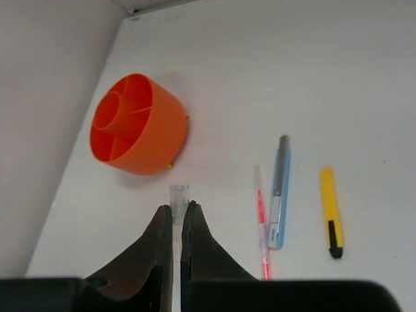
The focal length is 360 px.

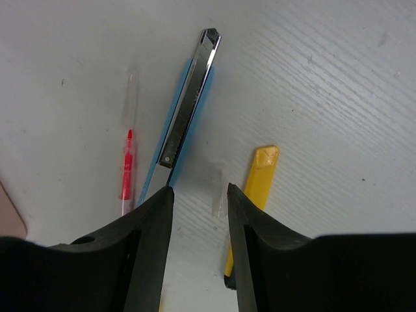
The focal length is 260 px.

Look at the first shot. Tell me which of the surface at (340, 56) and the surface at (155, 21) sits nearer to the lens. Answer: the surface at (340, 56)
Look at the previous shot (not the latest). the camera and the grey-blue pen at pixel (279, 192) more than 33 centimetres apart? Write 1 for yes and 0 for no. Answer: 1
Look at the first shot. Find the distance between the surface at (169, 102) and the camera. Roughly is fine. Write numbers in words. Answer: fifty-four centimetres
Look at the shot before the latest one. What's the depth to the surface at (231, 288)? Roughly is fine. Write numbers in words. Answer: three centimetres
